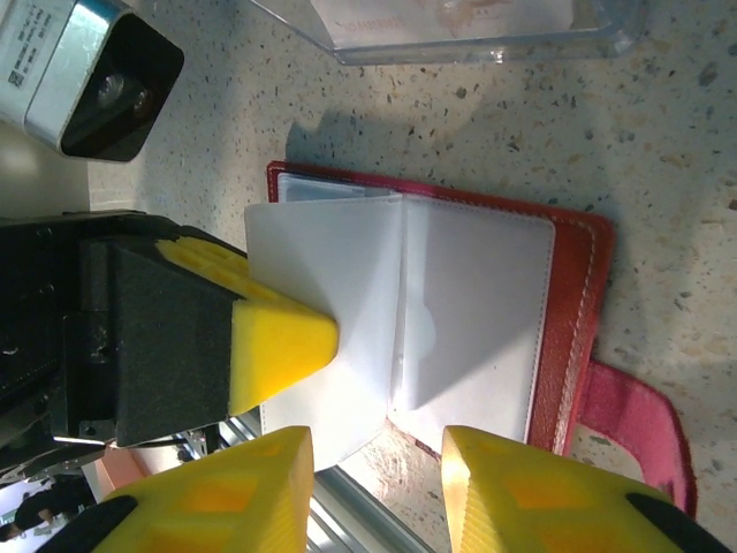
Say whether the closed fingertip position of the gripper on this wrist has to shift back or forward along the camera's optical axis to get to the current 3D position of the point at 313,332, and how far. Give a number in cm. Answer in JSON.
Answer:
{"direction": "forward", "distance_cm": 4.6}

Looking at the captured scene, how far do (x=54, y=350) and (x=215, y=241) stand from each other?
0.205 ft

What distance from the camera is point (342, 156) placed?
183mm

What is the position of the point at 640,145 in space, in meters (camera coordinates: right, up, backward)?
(0.064, 0.032, -0.105)

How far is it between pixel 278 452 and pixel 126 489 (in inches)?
0.92

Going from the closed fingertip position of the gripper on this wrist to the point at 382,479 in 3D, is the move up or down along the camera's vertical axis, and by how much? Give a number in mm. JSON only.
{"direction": "down", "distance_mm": 61}

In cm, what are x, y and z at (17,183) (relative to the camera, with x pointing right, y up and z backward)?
(-10.2, 2.8, -12.9)

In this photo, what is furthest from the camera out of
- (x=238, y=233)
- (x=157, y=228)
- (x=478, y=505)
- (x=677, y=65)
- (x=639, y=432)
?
(x=238, y=233)

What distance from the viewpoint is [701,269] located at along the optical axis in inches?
4.00

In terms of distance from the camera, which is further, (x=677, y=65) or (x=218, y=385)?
(x=218, y=385)

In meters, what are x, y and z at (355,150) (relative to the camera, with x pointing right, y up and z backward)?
(-0.006, 0.052, -0.178)

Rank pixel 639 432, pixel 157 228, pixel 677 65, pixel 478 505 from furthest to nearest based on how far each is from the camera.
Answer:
pixel 157 228 → pixel 639 432 → pixel 677 65 → pixel 478 505

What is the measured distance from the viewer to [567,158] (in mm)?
118

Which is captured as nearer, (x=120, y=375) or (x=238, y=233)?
(x=120, y=375)

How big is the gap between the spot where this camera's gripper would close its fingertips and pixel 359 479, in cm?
15.4

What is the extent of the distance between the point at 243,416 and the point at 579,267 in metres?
0.28

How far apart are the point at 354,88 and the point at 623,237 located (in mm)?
110

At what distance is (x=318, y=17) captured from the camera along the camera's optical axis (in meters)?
0.17

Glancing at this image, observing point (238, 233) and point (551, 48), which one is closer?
point (551, 48)

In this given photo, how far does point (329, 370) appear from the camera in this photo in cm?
15.2

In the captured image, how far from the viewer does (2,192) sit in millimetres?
125

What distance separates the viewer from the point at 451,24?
0.434 feet

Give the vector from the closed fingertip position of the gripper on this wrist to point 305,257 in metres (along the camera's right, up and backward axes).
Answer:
(-0.020, 0.042, -0.040)

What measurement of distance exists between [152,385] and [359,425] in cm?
7.5

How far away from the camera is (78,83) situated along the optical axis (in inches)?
4.38

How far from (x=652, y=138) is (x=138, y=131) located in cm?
14.8

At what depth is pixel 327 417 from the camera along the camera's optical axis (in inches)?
6.10
